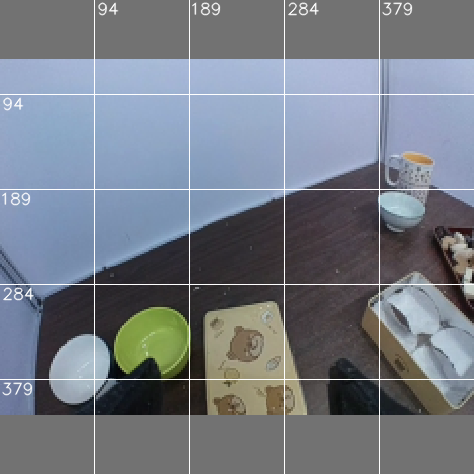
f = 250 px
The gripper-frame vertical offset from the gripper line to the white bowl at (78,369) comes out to 8.0 in down.
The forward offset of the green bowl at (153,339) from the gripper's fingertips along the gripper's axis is 7.4 in.
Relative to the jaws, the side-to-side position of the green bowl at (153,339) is 5.5 in left.
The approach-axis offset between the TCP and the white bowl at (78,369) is 4.7 in.
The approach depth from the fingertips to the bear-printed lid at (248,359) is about 6.0 in.
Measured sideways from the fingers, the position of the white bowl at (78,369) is 9.9 in left.
